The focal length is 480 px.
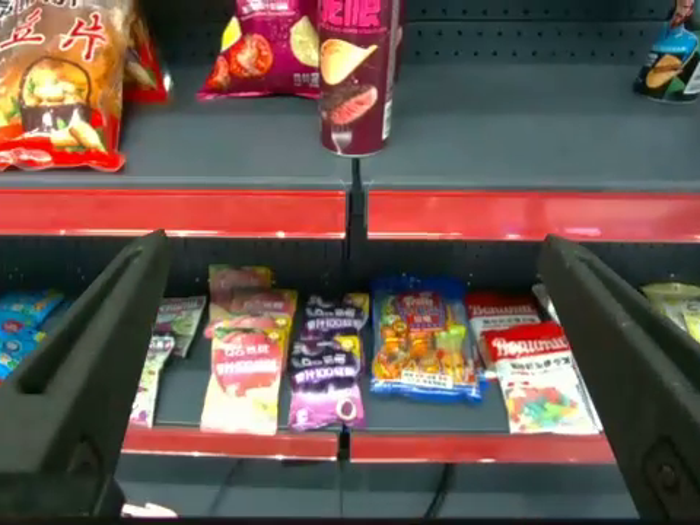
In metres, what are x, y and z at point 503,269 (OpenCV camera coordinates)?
(0.278, 0.012, 0.883)

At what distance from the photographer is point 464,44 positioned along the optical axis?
0.623 meters

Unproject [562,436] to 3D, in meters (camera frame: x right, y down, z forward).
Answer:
(0.302, 0.249, 0.694)

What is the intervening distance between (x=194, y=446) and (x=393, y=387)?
30.2cm

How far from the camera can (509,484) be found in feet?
3.427

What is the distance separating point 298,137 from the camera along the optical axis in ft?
1.547

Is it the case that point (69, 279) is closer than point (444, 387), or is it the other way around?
point (444, 387)

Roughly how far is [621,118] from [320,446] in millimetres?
551

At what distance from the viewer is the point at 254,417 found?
680mm

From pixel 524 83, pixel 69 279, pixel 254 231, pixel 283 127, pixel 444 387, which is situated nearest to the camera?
pixel 254 231

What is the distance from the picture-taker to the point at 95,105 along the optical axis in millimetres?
420

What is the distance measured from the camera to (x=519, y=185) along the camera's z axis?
0.403 m

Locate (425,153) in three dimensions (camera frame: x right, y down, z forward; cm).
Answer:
(6.9, -10.1, 44.9)

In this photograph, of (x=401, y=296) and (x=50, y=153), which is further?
(x=401, y=296)

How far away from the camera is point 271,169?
417mm

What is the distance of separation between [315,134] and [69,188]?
0.232m

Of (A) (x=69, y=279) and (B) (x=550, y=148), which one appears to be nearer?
(B) (x=550, y=148)

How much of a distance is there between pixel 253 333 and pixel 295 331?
76mm

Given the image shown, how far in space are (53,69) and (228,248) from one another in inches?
18.39

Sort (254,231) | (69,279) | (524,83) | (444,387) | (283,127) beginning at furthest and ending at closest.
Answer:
(69,279)
(444,387)
(524,83)
(283,127)
(254,231)

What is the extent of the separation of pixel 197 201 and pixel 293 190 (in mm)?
82

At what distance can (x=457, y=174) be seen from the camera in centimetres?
41.8

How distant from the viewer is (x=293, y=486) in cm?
82.1
